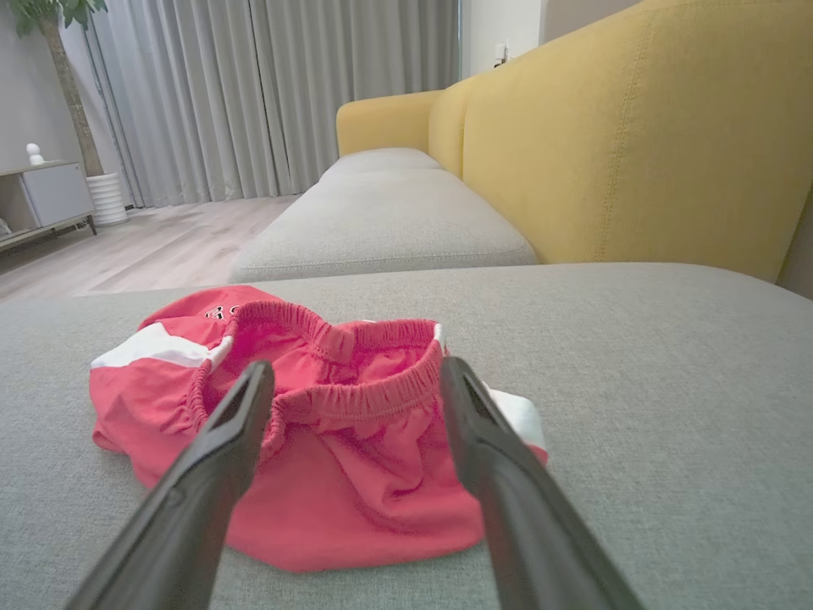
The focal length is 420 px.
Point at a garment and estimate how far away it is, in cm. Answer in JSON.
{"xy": [355, 502], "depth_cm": 19.8}
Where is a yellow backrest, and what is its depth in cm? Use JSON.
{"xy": [644, 132], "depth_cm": 53.8}
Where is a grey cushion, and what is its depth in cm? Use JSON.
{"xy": [709, 386], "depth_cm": 26.1}
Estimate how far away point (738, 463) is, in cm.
21.0
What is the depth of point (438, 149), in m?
2.109
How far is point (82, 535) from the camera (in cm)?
21.4
